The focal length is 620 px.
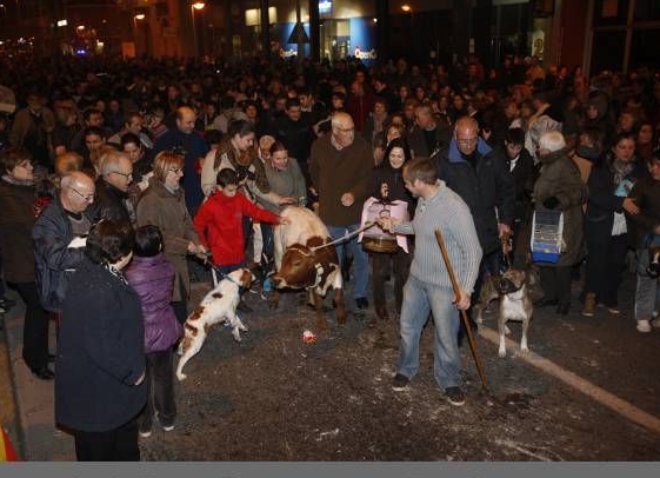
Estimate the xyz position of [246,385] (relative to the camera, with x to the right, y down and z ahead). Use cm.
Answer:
(-81, 142, 597)

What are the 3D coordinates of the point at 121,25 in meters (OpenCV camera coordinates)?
(-25.66, -26.31, 76.09)

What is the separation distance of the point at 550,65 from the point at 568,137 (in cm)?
1509

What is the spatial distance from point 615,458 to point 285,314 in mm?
4022

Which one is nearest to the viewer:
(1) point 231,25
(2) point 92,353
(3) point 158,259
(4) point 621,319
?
(2) point 92,353

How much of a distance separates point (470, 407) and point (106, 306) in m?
3.37

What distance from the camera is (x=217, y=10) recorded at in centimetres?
4809

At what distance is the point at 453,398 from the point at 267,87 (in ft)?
46.0

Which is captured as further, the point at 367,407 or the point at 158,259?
the point at 367,407

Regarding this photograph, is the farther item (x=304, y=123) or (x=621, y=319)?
(x=304, y=123)

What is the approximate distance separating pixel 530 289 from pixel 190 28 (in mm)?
49962

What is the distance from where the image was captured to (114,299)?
3.62 metres

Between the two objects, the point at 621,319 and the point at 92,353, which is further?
the point at 621,319

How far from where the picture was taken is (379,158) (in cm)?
824

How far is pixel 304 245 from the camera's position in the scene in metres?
6.70

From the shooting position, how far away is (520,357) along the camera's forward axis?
6373mm

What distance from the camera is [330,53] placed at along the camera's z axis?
38.1 metres

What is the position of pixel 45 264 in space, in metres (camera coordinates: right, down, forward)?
(-2.31, 0.21, 5.00)

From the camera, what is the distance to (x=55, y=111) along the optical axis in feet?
39.2

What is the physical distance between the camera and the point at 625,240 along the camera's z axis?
24.0 ft

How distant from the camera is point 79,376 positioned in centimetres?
372

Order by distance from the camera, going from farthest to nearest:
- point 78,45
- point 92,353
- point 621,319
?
point 78,45 > point 621,319 > point 92,353

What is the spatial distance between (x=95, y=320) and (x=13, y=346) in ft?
13.5
